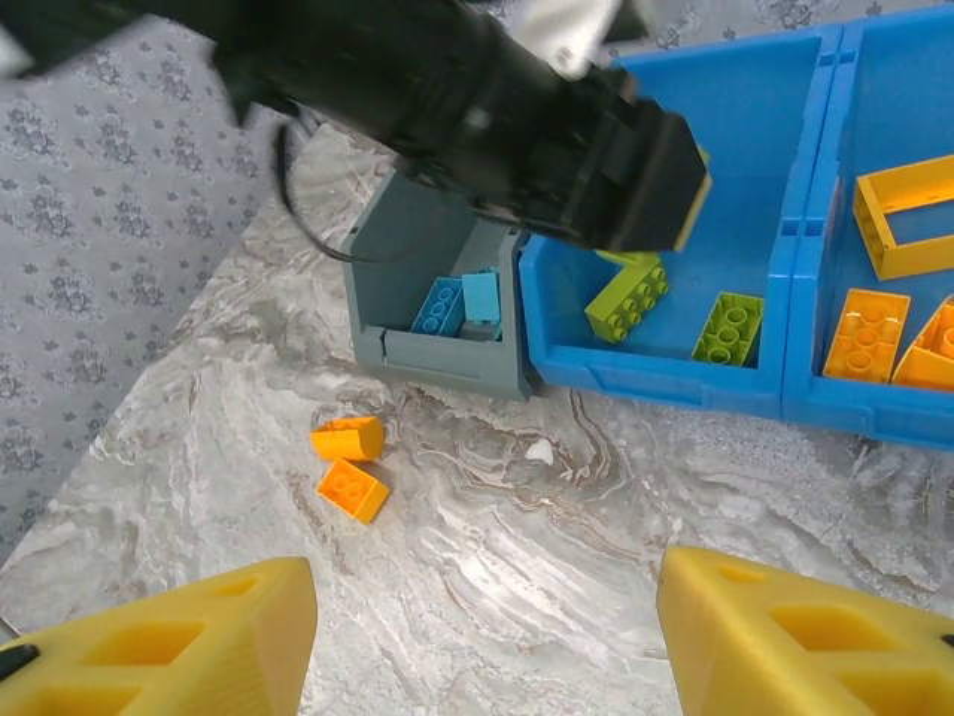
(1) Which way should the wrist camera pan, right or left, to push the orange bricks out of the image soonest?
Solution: Left.
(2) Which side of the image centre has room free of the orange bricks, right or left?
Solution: Left.
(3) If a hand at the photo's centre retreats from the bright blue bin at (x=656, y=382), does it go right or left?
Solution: Left.
